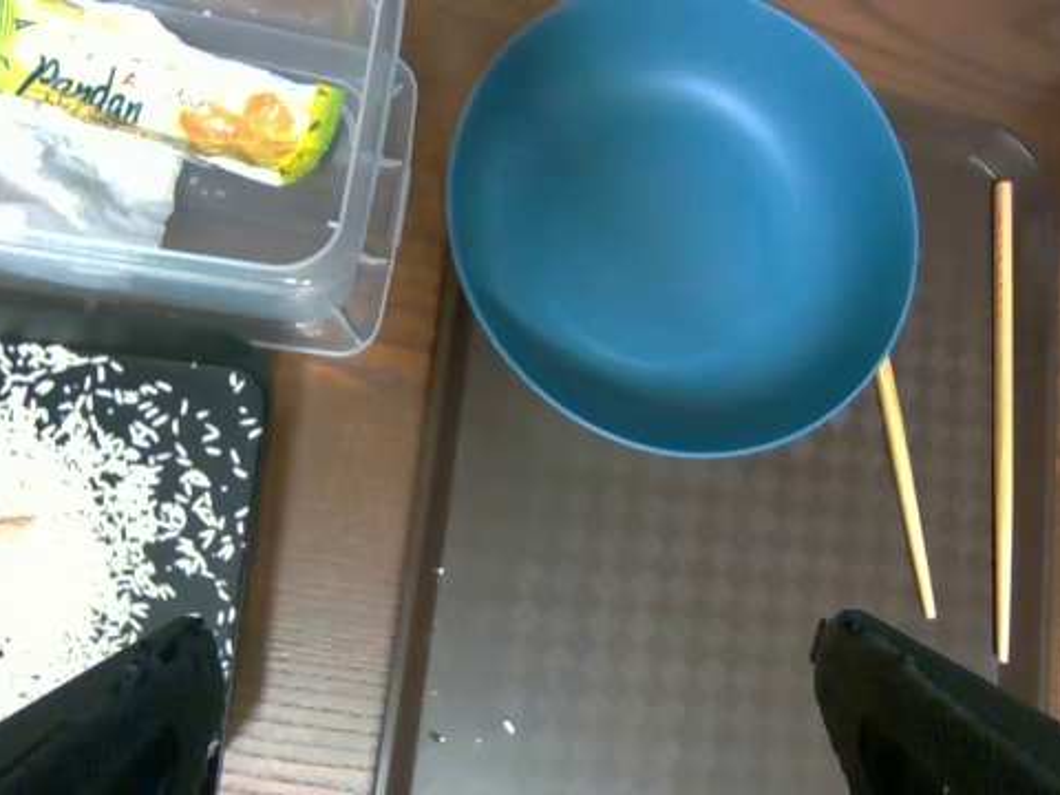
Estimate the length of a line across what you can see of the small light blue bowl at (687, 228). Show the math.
Actual span ≈ 19.8 cm
Edges: (449, 228), (917, 228)
Apparent span = 917 − 449 = 468 px
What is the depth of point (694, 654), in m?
0.319
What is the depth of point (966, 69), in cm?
38.1
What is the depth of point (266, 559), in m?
0.298
